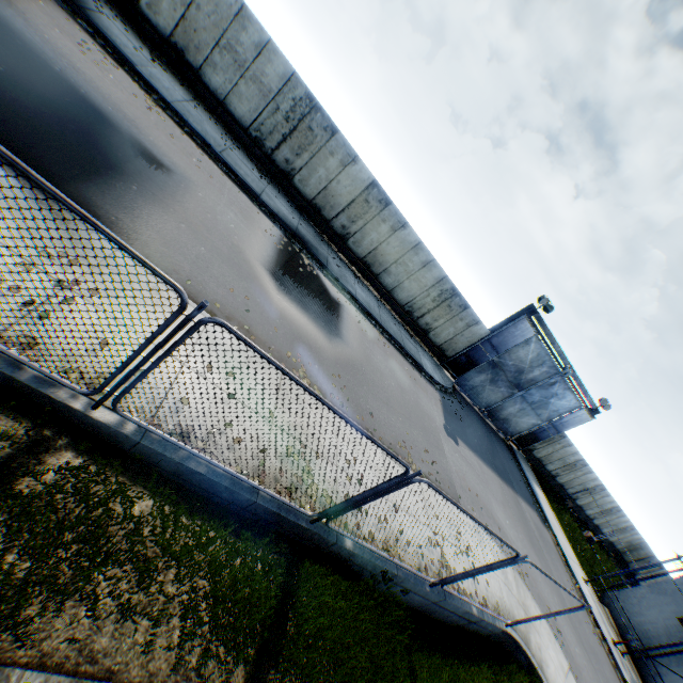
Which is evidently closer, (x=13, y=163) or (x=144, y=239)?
(x=13, y=163)

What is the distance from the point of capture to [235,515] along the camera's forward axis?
5.31 meters

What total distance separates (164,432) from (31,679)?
2.35 meters

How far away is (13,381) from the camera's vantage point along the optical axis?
3.70 metres

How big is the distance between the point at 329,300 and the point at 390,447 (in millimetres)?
5765

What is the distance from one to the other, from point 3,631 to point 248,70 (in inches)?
630

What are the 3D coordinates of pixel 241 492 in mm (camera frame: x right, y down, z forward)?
(-1484, 2245, 5078)

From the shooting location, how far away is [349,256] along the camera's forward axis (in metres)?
17.1

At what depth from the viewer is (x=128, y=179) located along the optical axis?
24.3 ft

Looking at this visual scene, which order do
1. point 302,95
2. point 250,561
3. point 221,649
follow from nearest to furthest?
1. point 221,649
2. point 250,561
3. point 302,95

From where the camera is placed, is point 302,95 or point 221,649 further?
point 302,95

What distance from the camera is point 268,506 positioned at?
5312mm

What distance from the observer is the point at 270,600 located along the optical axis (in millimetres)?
4543

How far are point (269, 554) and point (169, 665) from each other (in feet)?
5.57

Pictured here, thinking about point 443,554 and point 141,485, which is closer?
point 141,485

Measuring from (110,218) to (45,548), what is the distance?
550cm

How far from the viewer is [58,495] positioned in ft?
11.7

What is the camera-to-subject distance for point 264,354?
363cm

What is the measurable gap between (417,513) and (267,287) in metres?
7.26

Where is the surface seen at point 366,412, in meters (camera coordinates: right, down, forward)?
(0.75, 2.11, 10.17)

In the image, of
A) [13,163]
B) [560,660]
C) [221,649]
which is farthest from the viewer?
[560,660]

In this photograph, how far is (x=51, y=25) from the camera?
8.39 meters

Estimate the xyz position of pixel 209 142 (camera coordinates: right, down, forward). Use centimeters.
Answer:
(-450, -680, 1166)
